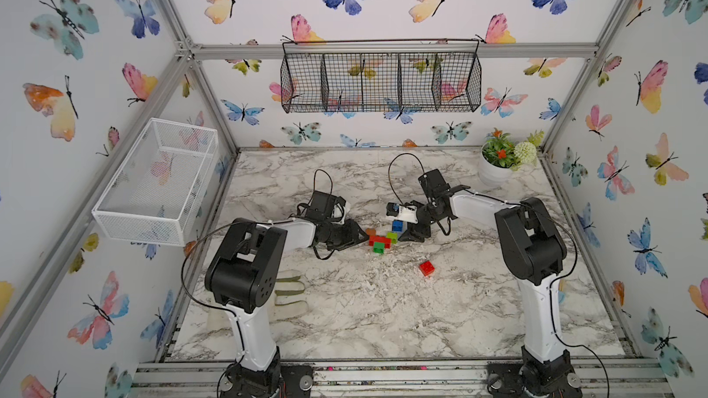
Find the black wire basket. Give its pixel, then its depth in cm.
(331, 76), 100.2 cm
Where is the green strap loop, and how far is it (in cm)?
(286, 292), 89.0 cm
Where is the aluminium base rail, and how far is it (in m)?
(154, 385), 0.761 m
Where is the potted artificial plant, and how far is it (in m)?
(501, 155), 1.003 m
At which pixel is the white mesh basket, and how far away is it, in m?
(162, 182), 0.880 m
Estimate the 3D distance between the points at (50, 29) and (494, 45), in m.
1.008
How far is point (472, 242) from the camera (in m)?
0.986
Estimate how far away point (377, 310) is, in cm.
86.4
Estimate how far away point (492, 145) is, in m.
1.025
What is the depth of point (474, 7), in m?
0.888
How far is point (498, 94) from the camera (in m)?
1.102
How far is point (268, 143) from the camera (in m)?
1.271
